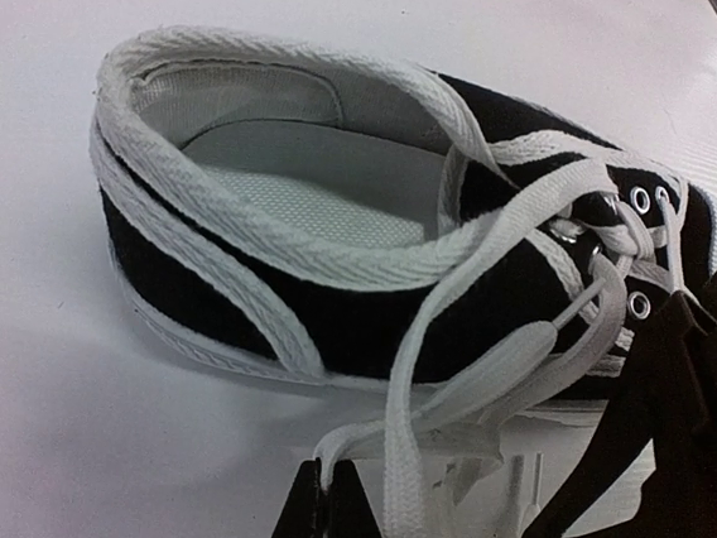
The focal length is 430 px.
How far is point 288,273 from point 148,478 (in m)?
0.099

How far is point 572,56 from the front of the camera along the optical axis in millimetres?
196

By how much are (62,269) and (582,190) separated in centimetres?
16.8

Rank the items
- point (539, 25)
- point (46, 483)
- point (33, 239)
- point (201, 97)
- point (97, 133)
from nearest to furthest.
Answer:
1. point (97, 133)
2. point (201, 97)
3. point (46, 483)
4. point (33, 239)
5. point (539, 25)

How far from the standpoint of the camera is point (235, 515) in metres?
0.119

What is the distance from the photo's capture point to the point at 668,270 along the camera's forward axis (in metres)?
0.111

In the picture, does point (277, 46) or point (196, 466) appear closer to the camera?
point (277, 46)

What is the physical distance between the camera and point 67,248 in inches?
5.30

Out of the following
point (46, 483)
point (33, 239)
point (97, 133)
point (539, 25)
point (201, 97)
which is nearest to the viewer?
point (97, 133)

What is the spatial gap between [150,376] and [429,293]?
0.326ft

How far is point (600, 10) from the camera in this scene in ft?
0.710

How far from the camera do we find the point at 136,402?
4.91 inches

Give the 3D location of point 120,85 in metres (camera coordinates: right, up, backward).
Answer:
(-0.038, 0.030, -0.057)

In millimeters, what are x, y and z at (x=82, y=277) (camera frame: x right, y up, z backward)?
(-99, -4, -133)

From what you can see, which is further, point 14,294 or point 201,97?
point 14,294

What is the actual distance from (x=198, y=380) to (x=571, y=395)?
11.3 cm

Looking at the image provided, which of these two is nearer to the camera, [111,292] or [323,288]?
[323,288]

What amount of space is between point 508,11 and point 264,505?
0.839 ft

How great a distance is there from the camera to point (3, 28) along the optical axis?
15.9 cm

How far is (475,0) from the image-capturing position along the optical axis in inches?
7.77

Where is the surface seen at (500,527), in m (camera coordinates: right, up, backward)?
(0.051, -0.091, -0.128)

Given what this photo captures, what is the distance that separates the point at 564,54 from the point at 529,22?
0.027 meters

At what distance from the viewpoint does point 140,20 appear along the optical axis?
0.549 feet
